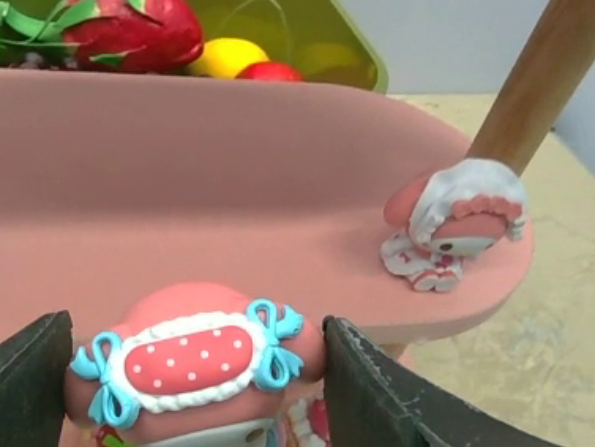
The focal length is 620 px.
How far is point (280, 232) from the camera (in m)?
0.280
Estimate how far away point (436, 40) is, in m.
0.732
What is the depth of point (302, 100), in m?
0.358
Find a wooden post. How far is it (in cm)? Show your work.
Position in the image: (584, 13)
Opposite edges: (523, 49), (578, 83)
Span in pixels = √((578 - 523)² + (83 - 49)²) = 65 px
True span ≈ 2.9 cm
Distance from the camera = focal length · true span / span in pixels = 620 · 2.9 / 65 = 27.7 cm
